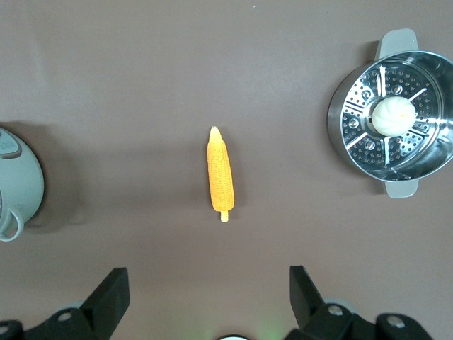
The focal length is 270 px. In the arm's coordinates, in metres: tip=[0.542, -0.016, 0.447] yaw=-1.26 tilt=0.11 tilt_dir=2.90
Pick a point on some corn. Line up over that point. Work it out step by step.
Corn: pixel (219, 170)
Going straight down, the gripper lands at: (233, 155)
Gap right in the image: about -0.025 m
Gap up in the image: about -0.023 m
Image right, in the arm's axes = (cos(yaw), sin(yaw)) = (cos(-1.26), sin(-1.26)) = (0.306, -0.952)
Image up, in the arm's axes = (-sin(yaw), cos(yaw)) = (0.952, 0.306)
Move = gap right * image right + gap up * image up = -0.025 * (0.306, -0.952) + (-0.023) * (0.952, 0.306) = (-0.030, 0.017) m
Goal = tip + move = (0.542, -0.016) + (-0.030, 0.017) = (0.512, 0.001) m
Distance to move = sqrt((-0.030)^2 + 0.017^2) = 0.034 m
Lined up to begin with (within 0.02 m)? 0.034 >= 0.02, so no
